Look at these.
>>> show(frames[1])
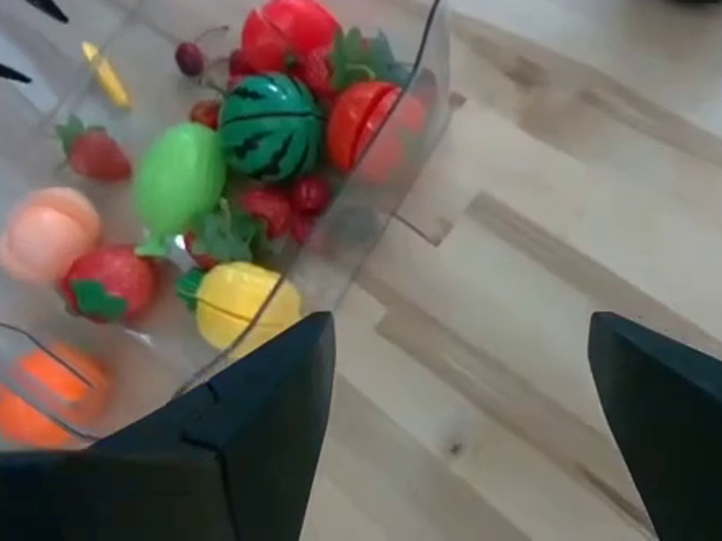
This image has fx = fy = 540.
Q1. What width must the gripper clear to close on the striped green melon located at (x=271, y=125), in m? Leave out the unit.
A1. 0.058

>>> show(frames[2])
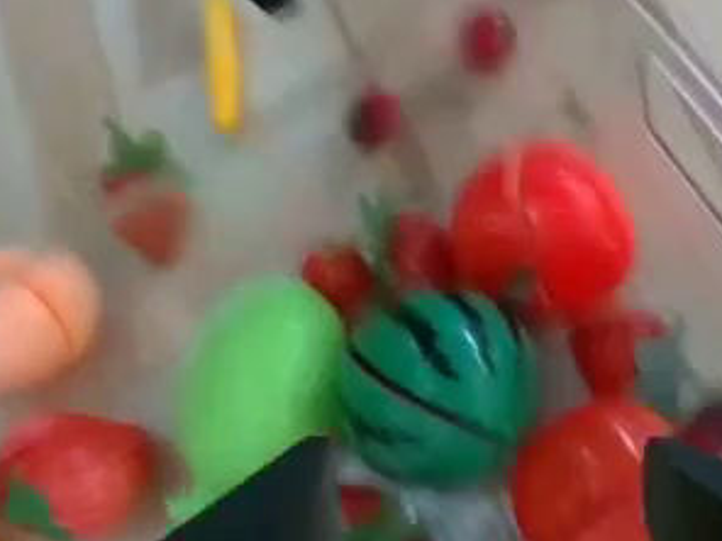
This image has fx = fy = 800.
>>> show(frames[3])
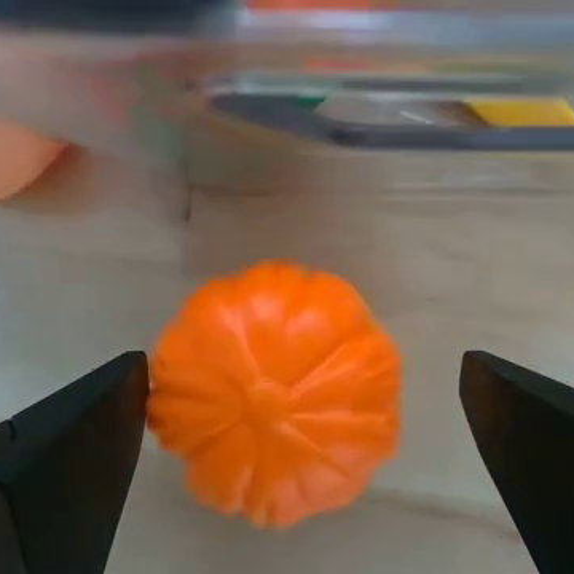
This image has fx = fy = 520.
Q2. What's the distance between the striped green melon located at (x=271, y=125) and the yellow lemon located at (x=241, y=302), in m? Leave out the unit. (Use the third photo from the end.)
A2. 0.095

